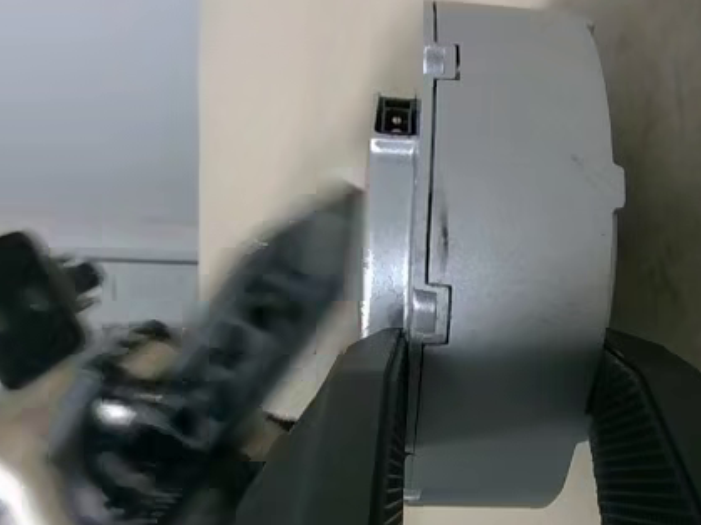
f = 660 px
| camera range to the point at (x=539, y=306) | 8.3 cm |
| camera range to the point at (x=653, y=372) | 7.3 cm |
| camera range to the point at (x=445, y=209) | 8.5 cm |
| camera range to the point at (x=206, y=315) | 16.2 cm |
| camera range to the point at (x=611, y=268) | 8.2 cm |
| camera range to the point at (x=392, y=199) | 9.4 cm |
